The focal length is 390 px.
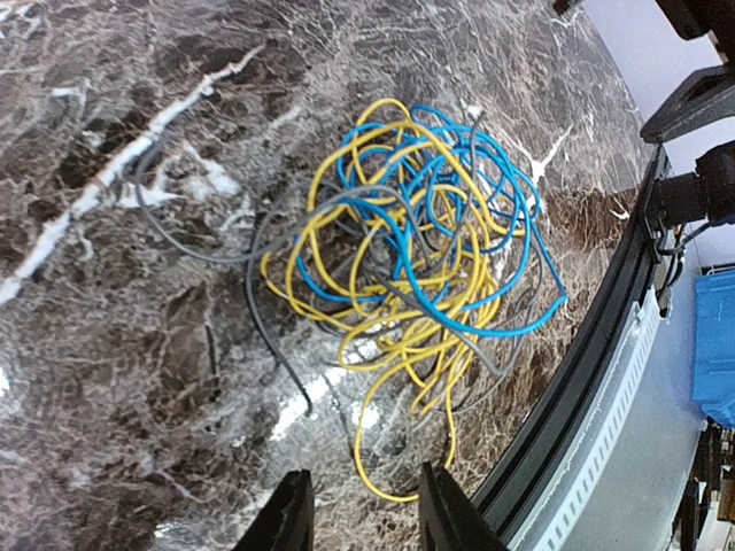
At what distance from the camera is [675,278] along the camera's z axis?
39.2 centimetres

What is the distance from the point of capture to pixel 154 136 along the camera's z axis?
0.410 ft

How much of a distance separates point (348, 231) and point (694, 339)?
2.063 feet

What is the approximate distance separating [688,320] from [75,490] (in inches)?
27.27

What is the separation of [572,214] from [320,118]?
21.0 cm

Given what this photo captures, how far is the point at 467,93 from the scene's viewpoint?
221 mm

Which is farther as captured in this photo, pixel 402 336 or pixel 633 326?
pixel 633 326

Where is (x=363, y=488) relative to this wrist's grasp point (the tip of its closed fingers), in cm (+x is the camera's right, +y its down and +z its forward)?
(0.0, 3.5, 5.8)

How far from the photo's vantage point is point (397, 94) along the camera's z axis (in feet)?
0.620

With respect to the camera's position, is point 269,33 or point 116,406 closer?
point 116,406

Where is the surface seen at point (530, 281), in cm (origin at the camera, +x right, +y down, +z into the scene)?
(10.5, 0.3, 22.6)

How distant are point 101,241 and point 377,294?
104 mm

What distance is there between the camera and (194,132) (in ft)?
0.438

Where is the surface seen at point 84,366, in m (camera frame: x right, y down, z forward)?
(-0.089, 0.029, 0.105)

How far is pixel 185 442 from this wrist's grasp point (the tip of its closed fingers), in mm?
67

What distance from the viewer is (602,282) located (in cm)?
28.3

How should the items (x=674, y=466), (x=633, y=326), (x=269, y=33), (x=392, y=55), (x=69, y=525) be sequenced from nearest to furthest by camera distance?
(x=69, y=525) → (x=269, y=33) → (x=392, y=55) → (x=633, y=326) → (x=674, y=466)

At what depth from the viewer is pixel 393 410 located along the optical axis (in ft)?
0.534

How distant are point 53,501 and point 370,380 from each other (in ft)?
0.433

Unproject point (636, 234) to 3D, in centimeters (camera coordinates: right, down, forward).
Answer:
(30.0, -4.6, 34.9)

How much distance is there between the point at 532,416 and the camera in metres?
0.213

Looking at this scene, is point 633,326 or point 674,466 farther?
point 674,466

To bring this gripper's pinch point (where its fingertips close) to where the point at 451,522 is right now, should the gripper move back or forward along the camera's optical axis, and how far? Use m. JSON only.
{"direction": "back", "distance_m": 0.027}

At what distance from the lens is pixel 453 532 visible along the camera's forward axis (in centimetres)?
6.3

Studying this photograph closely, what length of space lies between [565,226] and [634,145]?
11.28 inches

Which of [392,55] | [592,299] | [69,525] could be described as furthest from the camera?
[592,299]

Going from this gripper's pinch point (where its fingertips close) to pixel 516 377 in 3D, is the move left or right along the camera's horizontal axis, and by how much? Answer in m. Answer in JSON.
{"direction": "right", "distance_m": 0.088}
